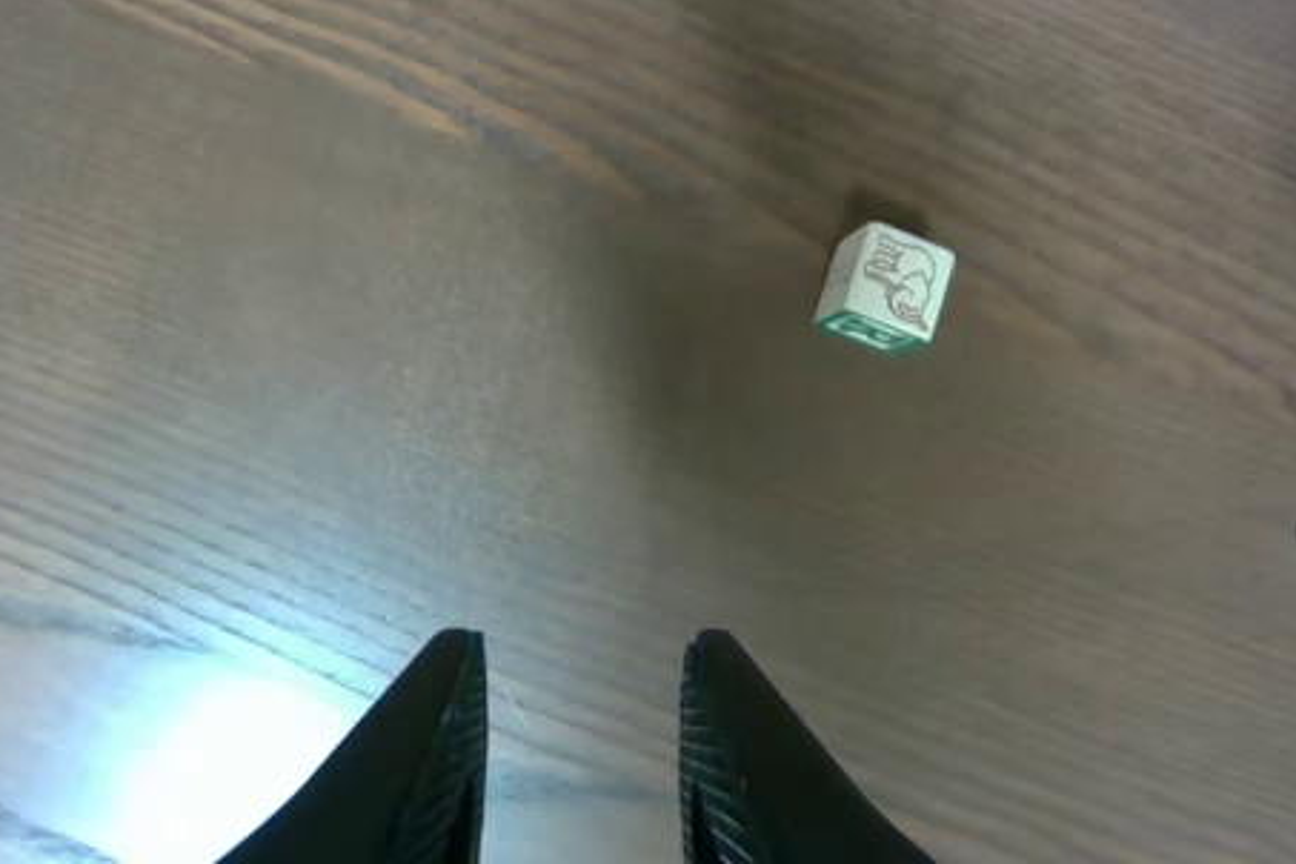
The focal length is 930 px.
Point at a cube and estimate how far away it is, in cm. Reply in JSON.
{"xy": [891, 267], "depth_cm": 29.0}
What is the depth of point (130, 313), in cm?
29.5
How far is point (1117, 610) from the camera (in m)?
0.312
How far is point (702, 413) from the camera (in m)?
0.308
